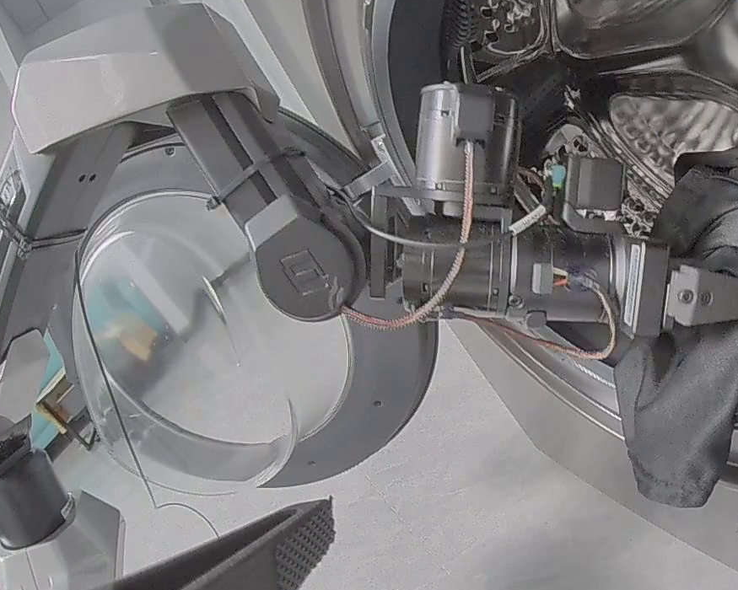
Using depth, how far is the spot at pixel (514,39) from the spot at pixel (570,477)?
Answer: Taking depth into account, the spot at pixel (514,39) and the spot at pixel (570,477) are 60.6 centimeters apart.
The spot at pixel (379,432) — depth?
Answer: From the viewpoint of this photo, the spot at pixel (379,432) is 49.3 centimeters away.
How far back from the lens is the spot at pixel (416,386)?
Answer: The estimated depth of the spot at pixel (416,386) from the camera is 45.7 centimeters.
